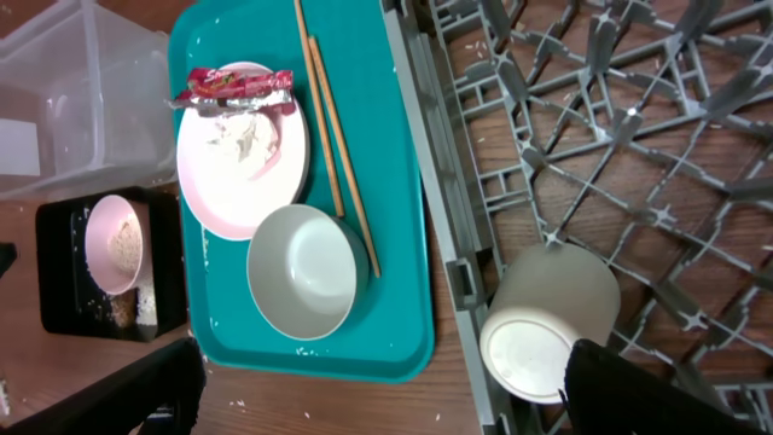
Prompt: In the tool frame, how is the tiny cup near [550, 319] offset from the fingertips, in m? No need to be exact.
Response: Right 0.08 meters / down 0.06 meters / forward 0.08 meters.

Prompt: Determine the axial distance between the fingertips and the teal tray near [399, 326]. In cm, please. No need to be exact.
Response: About 21 centimeters.

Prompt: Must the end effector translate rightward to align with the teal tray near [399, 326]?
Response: Yes.

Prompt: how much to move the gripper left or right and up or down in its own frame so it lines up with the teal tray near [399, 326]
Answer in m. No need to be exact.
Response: Right 0.01 meters / down 0.17 meters.

